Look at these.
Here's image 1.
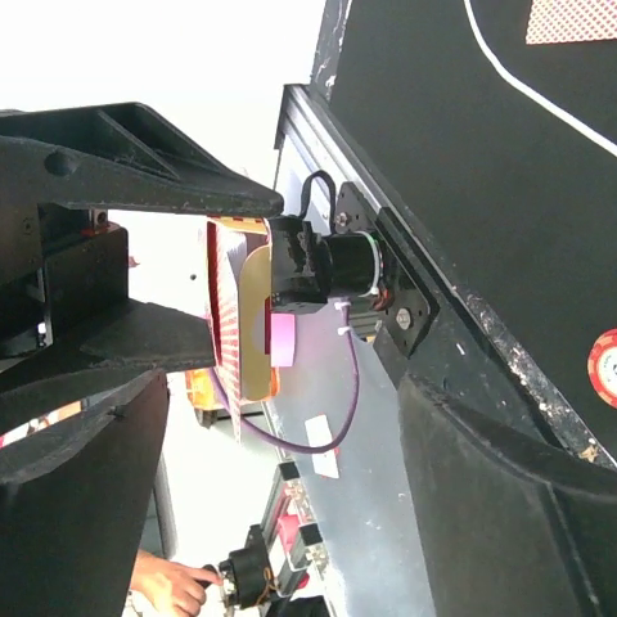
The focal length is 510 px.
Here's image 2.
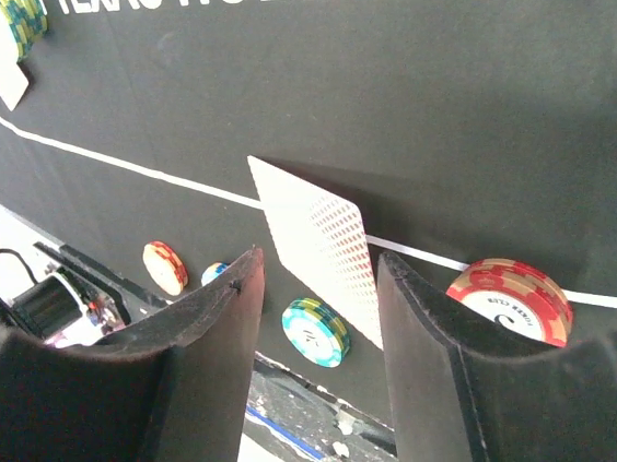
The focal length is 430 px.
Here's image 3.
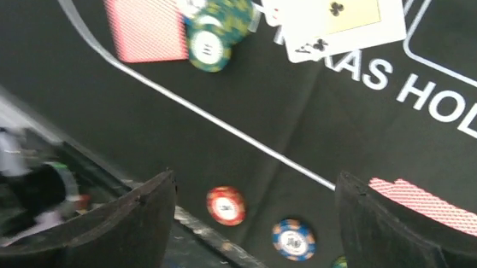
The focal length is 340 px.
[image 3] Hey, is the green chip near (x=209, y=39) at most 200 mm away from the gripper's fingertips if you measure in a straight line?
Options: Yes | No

Yes

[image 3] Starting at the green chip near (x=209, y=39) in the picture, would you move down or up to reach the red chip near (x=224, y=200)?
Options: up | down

down

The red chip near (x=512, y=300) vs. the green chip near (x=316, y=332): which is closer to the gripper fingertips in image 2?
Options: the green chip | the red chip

the red chip

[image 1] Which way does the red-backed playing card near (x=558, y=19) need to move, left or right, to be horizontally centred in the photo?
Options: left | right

left

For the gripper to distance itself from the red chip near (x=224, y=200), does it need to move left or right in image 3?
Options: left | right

right

